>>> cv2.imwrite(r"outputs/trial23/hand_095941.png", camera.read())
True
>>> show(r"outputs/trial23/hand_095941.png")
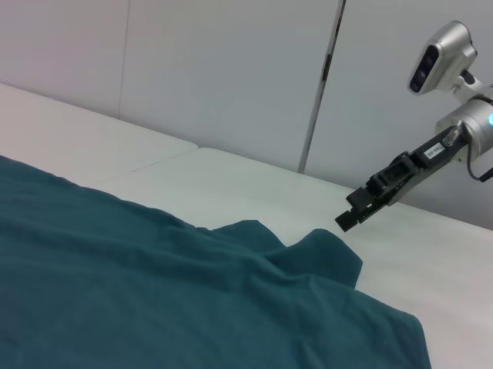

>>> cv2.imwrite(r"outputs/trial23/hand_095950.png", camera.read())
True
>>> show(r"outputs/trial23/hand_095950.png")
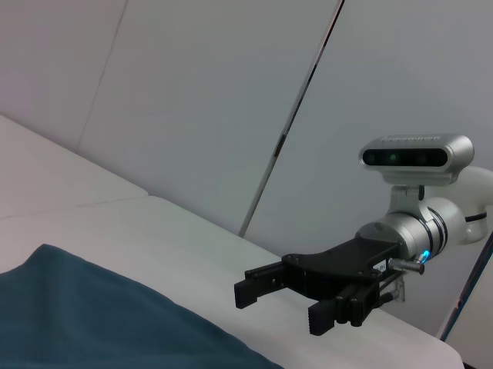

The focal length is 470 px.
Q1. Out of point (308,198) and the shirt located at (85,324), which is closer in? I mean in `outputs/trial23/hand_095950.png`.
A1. shirt located at (85,324)

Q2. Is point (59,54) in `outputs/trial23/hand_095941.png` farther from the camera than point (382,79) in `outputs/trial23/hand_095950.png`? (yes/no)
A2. yes

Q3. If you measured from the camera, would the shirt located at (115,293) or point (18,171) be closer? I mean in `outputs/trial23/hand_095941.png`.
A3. shirt located at (115,293)

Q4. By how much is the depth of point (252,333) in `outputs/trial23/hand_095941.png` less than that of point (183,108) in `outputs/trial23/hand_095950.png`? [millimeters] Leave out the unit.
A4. 500

